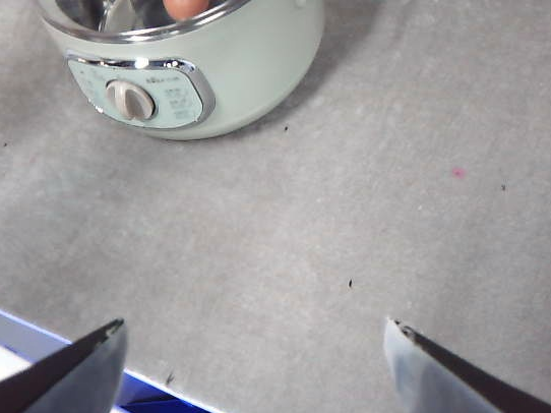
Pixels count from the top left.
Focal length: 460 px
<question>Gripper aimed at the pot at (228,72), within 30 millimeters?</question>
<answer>nope</answer>
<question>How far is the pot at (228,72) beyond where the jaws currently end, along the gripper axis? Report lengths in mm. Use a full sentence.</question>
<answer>The gripper's remaining advance to be level with the pot at (228,72) is 264 millimeters.</answer>
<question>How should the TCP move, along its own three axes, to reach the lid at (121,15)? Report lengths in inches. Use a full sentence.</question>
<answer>In the end effector's own frame, reaching the lid at (121,15) takes a move of 5.3 inches left, 4.5 inches up and 14.5 inches forward.</answer>
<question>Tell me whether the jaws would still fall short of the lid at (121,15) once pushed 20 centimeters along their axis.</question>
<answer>yep</answer>
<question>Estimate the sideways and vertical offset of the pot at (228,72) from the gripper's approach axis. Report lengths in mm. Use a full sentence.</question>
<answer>The sideways and vertical offset from the gripper's axis to the pot at (228,72) is 28 millimeters left and 67 millimeters up.</answer>
